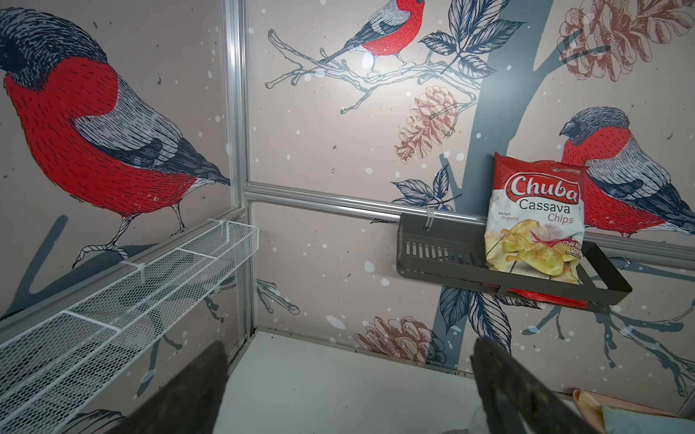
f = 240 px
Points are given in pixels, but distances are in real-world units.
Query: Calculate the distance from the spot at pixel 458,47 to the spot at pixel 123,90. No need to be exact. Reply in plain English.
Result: The 3D distance between the spot at pixel 458,47 and the spot at pixel 123,90 comes to 59 cm.
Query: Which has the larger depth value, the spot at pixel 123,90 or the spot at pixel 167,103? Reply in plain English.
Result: As for the spot at pixel 123,90 and the spot at pixel 167,103, the farther away is the spot at pixel 167,103.
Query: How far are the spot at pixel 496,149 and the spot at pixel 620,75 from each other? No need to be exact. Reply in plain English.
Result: Going straight from the spot at pixel 496,149 to the spot at pixel 620,75 covers 24 cm.
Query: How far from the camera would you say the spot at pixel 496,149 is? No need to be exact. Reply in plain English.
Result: The depth of the spot at pixel 496,149 is 55 cm.
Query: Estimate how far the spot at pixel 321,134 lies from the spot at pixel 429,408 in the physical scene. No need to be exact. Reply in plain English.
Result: The actual distance between the spot at pixel 429,408 and the spot at pixel 321,134 is close to 67 cm.
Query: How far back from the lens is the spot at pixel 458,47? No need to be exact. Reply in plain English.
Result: The photo places the spot at pixel 458,47 at a depth of 51 cm.
